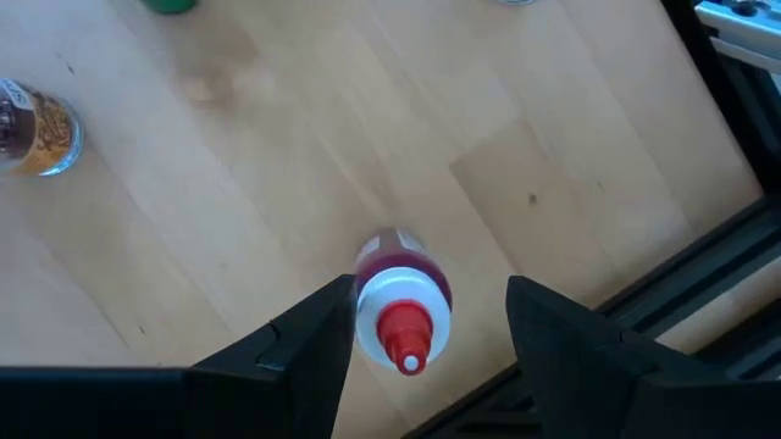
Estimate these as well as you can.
Prompt: If the end effector should aim straight at the small spice jar at (x=31, y=126), what in-plane move is needed, in cm? Round it.
Response: left 16 cm, up 4 cm

Prompt: Is the small red-capped bottle at (x=402, y=306) less than 2 cm away from the gripper tips or not?
Response: yes

